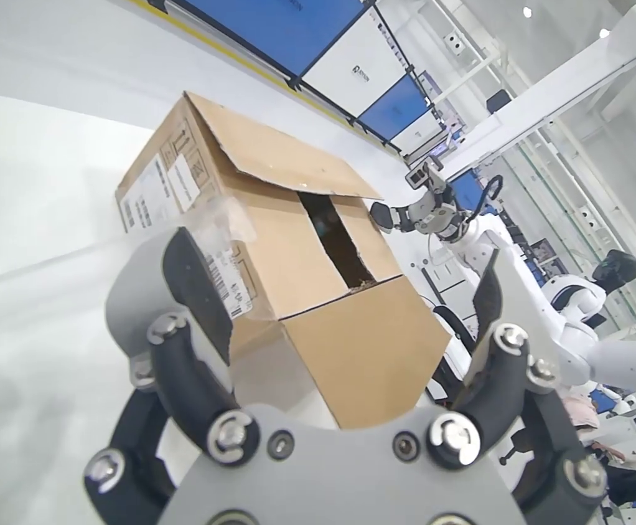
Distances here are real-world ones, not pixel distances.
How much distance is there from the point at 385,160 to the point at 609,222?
4.737 m

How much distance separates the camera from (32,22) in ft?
3.566

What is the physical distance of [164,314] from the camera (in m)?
0.083

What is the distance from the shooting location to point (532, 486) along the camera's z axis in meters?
0.063

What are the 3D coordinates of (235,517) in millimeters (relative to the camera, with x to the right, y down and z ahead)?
(-14, 43, 53)

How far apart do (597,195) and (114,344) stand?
763.6cm

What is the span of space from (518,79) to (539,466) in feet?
23.326

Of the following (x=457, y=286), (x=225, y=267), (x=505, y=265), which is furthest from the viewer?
(x=457, y=286)

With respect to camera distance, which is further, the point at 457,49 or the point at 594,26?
the point at 457,49

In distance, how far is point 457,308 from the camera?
316.0 cm

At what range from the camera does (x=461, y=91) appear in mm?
5601

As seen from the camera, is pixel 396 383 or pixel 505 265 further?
pixel 396 383

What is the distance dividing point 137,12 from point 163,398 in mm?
2390

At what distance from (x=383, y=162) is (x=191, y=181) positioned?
463.4 cm

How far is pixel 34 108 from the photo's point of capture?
0.335 meters

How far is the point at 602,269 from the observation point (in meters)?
1.567

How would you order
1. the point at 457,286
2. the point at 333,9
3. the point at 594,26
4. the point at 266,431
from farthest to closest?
the point at 594,26 → the point at 457,286 → the point at 333,9 → the point at 266,431

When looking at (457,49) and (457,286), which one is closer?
(457,286)

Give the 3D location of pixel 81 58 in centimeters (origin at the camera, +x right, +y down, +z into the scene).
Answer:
(-101.6, -86.4, 120.9)

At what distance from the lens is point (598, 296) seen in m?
1.480

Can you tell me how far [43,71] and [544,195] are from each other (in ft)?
24.459

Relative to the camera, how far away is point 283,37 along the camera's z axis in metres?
2.422

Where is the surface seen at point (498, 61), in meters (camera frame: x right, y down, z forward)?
(3.501, -3.915, 5.115)
